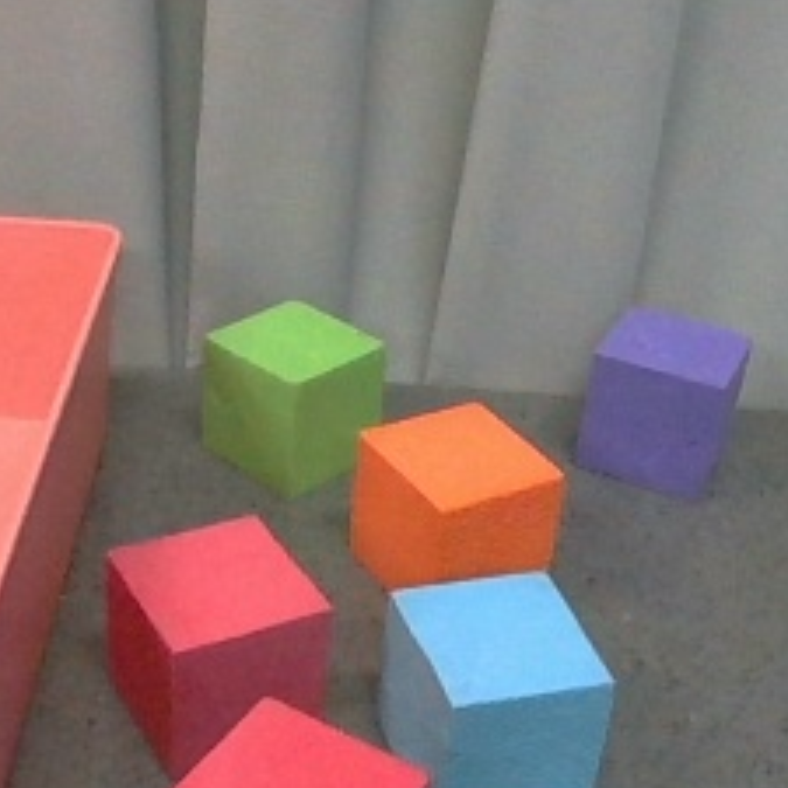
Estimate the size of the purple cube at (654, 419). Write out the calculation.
Physical span ~ 8.0 cm
Edges: (637, 480), (683, 318)
Span in the image = sqrt((683 - 637)**2 + (480 - 318)**2) = 168 px
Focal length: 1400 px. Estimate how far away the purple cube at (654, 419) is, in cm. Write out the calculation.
Distance = focal length * physical span / span in the image = 1400 * 8.0 / 168 = 66.7 cm
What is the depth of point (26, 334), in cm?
65.4
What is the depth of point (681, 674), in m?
0.551
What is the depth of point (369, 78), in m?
0.658
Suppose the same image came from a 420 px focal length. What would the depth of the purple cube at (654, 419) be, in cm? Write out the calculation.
Distance = focal length * physical span / span in the image = 420 * 8.0 / 168 = 20.0 cm
